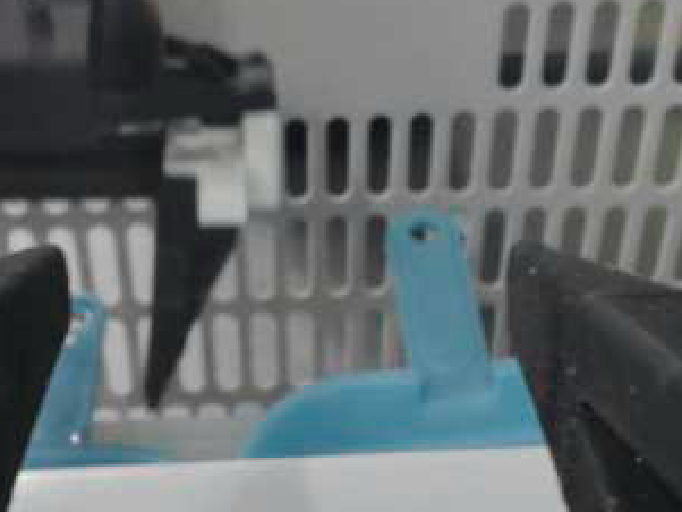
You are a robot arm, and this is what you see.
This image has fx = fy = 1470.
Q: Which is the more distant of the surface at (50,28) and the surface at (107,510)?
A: surface at (50,28)
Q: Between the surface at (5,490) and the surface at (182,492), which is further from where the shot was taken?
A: surface at (182,492)
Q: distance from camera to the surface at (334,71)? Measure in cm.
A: 46.9
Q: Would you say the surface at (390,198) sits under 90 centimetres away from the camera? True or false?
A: true
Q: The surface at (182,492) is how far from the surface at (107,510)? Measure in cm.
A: 1.2
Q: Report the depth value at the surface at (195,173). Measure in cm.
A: 36.0
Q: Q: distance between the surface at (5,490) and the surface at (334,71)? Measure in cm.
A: 34.6
